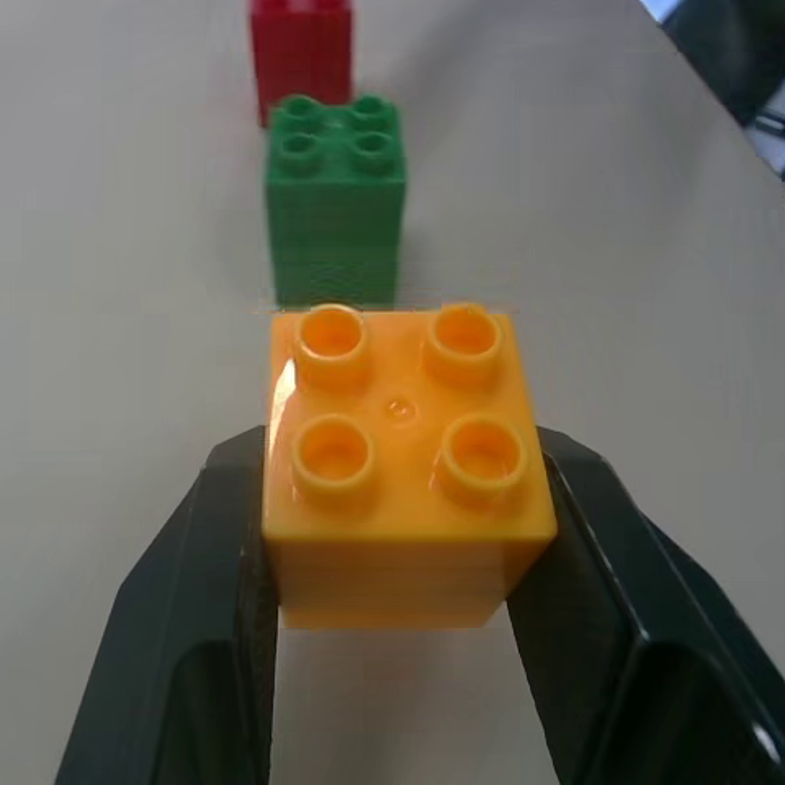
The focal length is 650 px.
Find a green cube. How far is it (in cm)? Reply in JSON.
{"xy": [337, 156], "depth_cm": 14.6}
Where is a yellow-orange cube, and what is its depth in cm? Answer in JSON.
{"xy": [411, 511], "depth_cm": 7.1}
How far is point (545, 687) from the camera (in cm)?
7.4
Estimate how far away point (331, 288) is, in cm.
16.4
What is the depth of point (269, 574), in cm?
7.6
